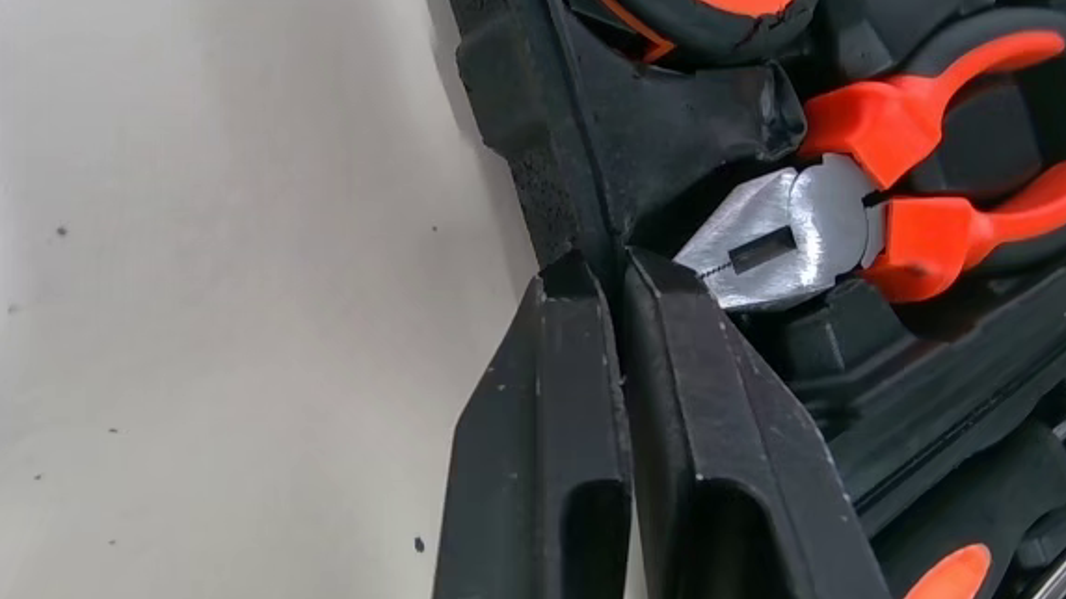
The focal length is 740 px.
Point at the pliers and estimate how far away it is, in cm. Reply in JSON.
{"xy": [793, 229], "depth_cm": 12.0}
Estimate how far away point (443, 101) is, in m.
0.119
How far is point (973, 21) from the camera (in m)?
0.153
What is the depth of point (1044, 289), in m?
0.151
